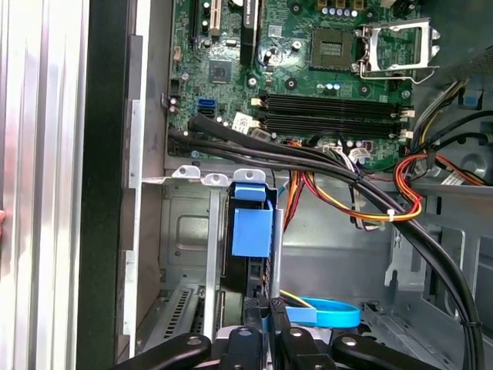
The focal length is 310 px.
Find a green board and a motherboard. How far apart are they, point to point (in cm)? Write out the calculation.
Green board: pixel (283, 28), depth ≈ 30.2 cm
Motherboard: pixel (266, 67), depth ≈ 30.2 cm
Gap in the image plane ≈ 4.3 cm
Depth gap = 30.2 - 30.2 = 0.0 cm
Total distance = √(gap in the image plane² + depth gap²) = √(4.3² + 0.0²) = 4.3 cm
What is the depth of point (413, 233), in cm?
23.1
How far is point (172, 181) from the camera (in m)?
0.171
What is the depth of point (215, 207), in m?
0.169
